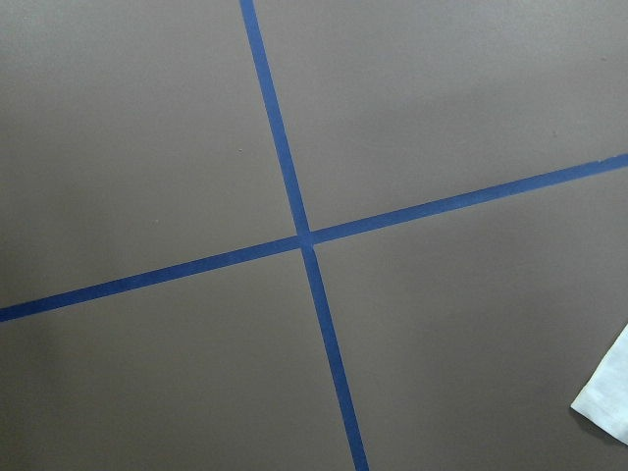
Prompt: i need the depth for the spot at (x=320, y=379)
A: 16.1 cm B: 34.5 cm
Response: B

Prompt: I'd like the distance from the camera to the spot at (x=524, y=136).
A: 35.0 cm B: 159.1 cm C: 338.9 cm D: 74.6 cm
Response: A

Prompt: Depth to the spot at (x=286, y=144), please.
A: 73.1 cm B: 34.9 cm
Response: B

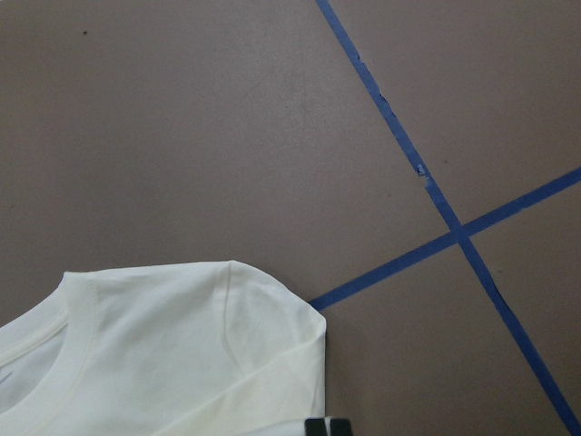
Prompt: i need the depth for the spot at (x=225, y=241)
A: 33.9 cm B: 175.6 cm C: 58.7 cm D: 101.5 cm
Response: A

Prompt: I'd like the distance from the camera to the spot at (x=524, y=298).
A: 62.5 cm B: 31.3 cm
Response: B

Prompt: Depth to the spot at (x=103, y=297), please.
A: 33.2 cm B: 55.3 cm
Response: A

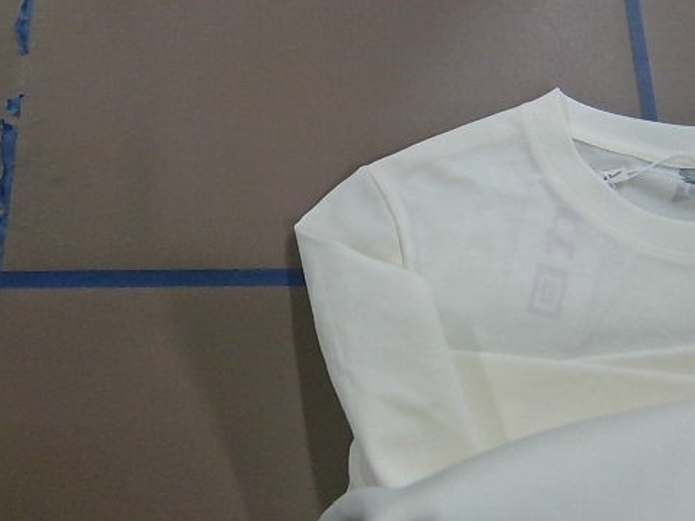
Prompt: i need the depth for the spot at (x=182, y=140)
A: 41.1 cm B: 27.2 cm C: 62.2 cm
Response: A

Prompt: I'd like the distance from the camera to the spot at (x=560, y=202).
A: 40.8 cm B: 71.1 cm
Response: A

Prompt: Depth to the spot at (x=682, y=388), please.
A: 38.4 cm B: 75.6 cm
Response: A

